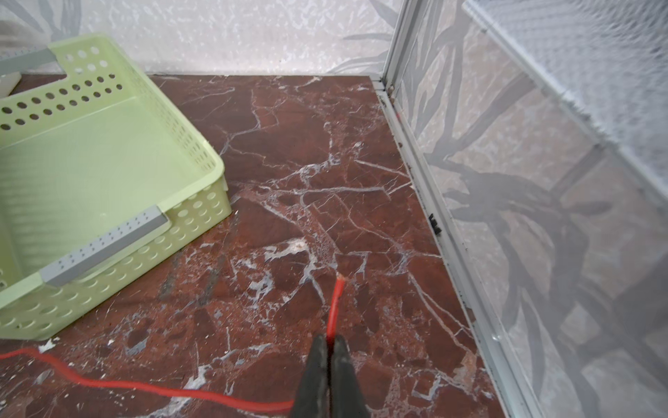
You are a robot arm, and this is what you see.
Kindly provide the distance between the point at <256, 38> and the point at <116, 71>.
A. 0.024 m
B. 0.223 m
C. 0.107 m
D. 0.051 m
B
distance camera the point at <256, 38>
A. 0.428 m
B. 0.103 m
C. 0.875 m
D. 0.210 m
A
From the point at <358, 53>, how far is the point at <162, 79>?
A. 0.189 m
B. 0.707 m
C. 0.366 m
C
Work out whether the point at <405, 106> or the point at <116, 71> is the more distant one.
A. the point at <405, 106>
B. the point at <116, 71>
A
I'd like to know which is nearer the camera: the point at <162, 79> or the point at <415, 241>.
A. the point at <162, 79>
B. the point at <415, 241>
B
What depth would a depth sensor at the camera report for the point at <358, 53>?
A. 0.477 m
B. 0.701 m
A
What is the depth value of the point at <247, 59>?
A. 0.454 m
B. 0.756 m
A
